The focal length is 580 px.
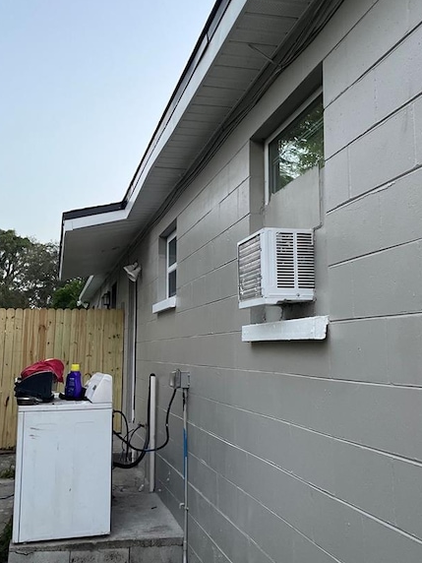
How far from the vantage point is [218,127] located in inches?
150

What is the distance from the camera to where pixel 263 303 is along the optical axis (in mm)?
2487

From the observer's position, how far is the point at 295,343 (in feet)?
8.24

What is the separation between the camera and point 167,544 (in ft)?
14.2

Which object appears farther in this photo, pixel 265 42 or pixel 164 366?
pixel 164 366

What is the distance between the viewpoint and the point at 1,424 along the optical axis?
26.1ft

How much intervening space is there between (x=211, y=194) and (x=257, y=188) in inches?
33.8

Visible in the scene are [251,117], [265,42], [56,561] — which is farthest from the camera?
[56,561]

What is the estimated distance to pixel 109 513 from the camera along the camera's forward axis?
14.3ft

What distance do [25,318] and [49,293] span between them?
1986 cm

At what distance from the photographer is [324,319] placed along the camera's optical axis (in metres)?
2.23

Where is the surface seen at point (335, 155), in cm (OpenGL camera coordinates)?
(48, 49, -221)

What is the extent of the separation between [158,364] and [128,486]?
4.07 feet

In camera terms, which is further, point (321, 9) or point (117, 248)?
point (117, 248)

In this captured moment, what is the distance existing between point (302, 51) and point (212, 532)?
283cm

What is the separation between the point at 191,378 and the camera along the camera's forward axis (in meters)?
4.43

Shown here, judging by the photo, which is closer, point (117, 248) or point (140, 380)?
point (140, 380)

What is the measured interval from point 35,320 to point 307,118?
648cm

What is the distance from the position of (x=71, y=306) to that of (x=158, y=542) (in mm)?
19482

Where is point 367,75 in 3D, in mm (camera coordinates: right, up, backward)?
(542, 715, -1987)

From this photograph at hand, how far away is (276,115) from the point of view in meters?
2.95

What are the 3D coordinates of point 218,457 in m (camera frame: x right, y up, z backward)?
(0.05, -1.07, -3.64)

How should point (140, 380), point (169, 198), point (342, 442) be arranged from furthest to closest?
point (140, 380) → point (169, 198) → point (342, 442)
